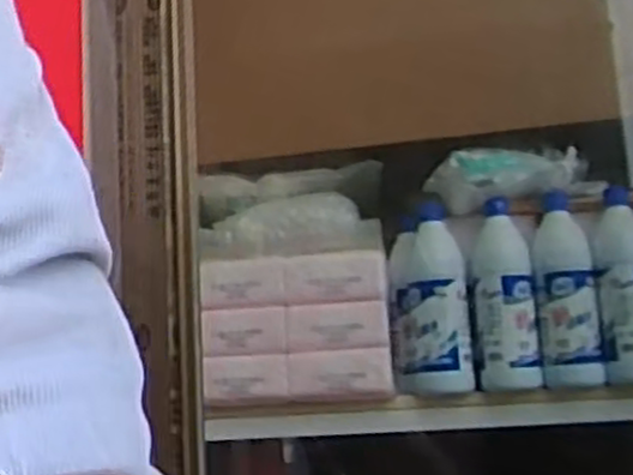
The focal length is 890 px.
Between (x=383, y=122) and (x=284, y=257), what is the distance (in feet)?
1.753

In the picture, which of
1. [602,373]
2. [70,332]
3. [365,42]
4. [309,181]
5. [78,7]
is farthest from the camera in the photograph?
[365,42]

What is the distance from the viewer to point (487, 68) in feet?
4.400

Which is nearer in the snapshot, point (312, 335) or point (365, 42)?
point (312, 335)

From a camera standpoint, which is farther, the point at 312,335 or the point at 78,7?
the point at 312,335

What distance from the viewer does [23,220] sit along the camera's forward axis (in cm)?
25.6

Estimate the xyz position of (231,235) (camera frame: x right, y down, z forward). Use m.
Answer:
(-0.102, -0.002, 1.082)

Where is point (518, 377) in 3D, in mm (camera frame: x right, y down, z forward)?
(226, 156, 1005)

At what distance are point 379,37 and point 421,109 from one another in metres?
0.237

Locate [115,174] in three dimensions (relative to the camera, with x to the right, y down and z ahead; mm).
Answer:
(-212, -67, 942)

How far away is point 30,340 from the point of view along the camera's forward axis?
0.246 m

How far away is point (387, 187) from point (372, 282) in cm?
17.0

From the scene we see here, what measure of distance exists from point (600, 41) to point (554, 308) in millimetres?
346

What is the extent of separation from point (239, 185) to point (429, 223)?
247mm

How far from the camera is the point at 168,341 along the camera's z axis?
0.914 metres

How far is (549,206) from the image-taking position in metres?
1.099

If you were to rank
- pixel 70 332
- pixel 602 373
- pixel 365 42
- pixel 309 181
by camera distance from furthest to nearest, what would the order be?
1. pixel 365 42
2. pixel 309 181
3. pixel 602 373
4. pixel 70 332

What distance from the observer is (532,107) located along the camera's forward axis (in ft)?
3.923

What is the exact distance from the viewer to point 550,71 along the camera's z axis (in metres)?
1.194

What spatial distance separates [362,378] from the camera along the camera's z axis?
1030 millimetres

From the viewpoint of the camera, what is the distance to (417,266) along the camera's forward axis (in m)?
1.076

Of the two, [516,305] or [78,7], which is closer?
[78,7]

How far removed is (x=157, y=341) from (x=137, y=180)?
171 millimetres
